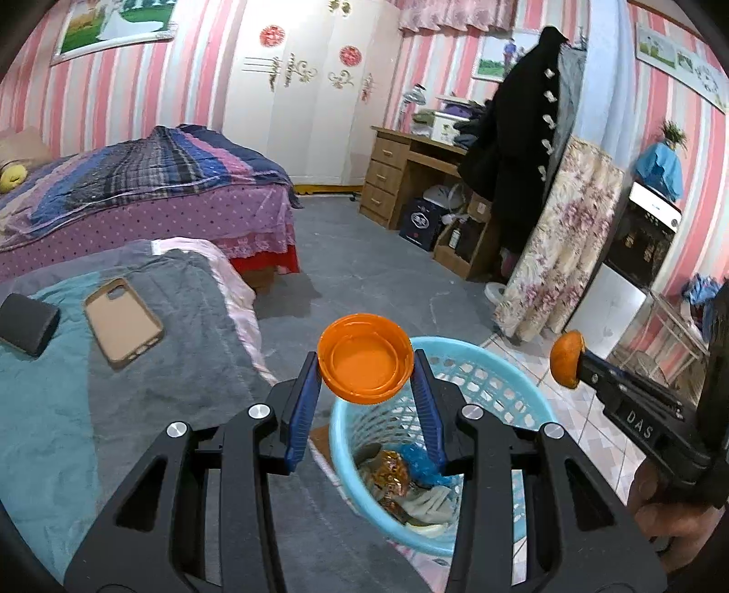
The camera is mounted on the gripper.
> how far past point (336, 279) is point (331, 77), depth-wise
21.9 in.
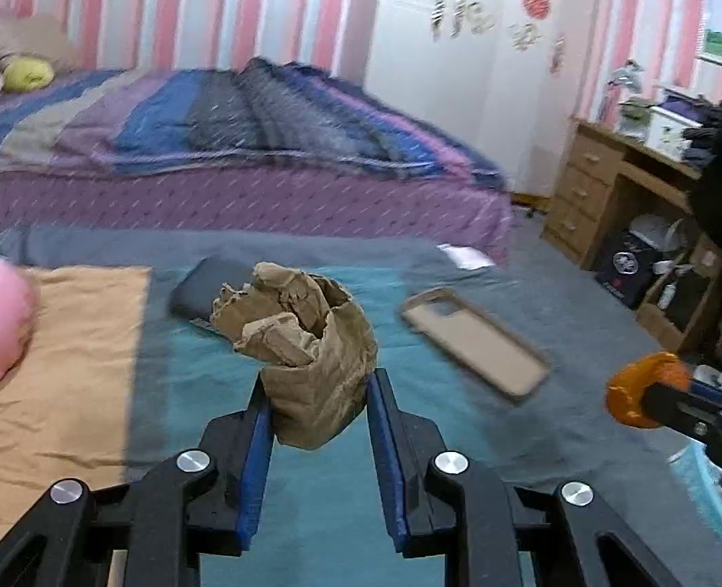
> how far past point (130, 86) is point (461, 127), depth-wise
43.4 in.
